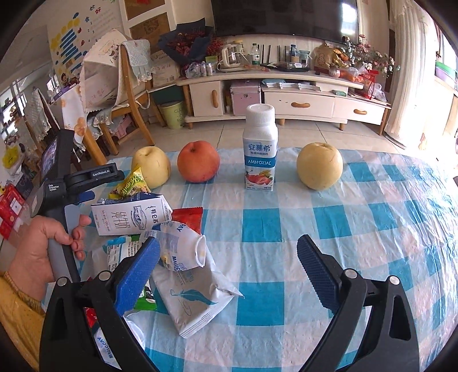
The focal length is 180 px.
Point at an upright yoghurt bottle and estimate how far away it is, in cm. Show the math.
Location: (260, 149)
Endpoints: (243, 145), (277, 148)
Size in the image = sqrt((277 - 243)^2 + (148 - 145)^2) = 34 px
Actual size ≈ 4.8 cm
Distance = focal length * actual size / size in the image = 180 * 4.8 / 34 = 25.4 cm
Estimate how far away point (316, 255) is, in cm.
8.5
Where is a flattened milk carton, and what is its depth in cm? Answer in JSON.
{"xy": [130, 213], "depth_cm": 23.1}
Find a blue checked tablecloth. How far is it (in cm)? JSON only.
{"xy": [357, 234], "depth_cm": 21.1}
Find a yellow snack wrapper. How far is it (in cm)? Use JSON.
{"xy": [130, 184], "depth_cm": 25.7}
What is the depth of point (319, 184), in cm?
26.0
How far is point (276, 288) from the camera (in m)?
0.186
